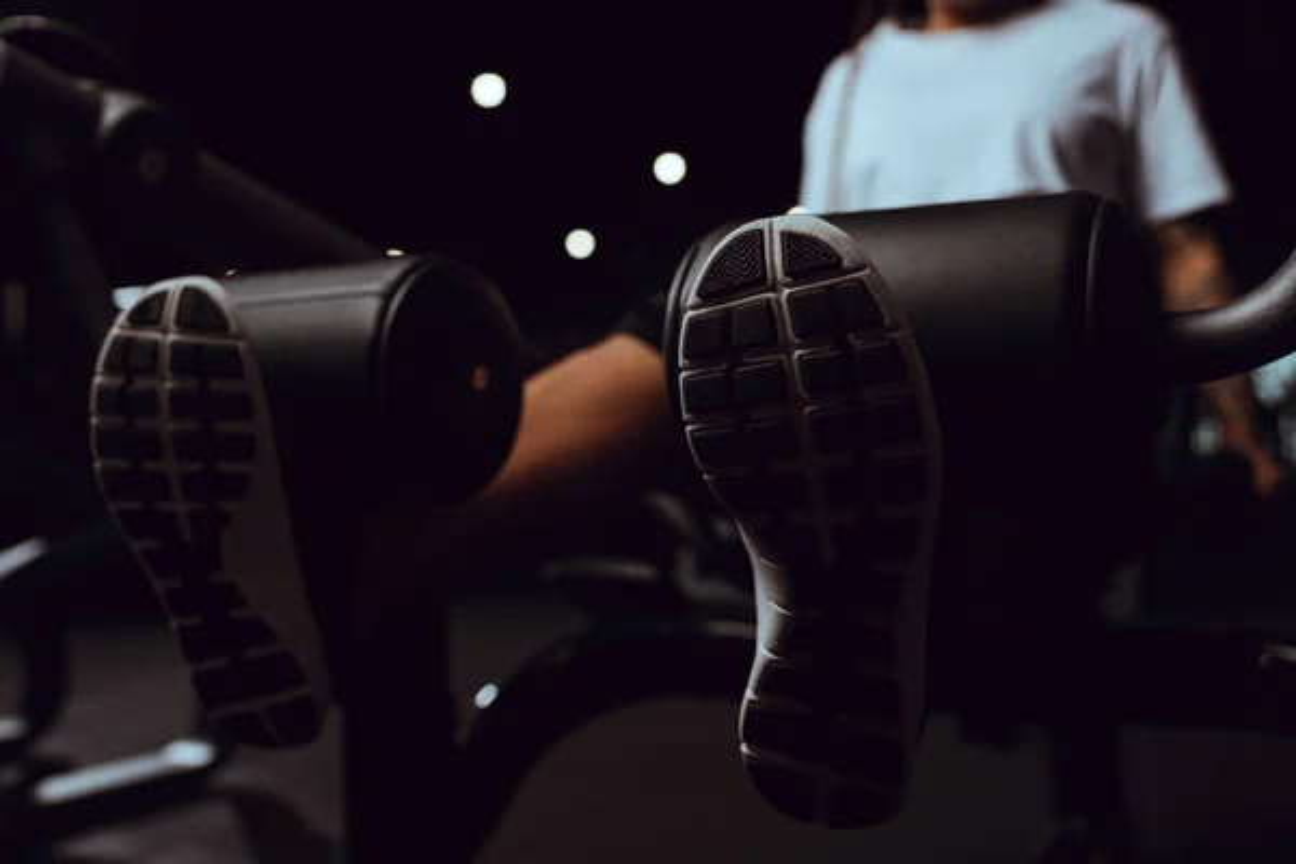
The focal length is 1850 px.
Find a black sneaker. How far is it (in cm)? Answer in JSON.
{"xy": [819, 506], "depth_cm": 82.3}
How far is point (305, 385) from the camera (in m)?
0.892
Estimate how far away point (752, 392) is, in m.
0.826
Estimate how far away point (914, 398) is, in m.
0.805
